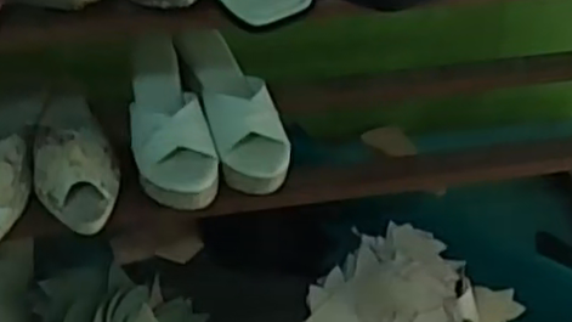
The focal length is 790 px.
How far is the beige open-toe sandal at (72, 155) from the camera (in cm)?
86.3
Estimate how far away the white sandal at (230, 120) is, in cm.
87.8
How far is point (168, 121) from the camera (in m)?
0.832
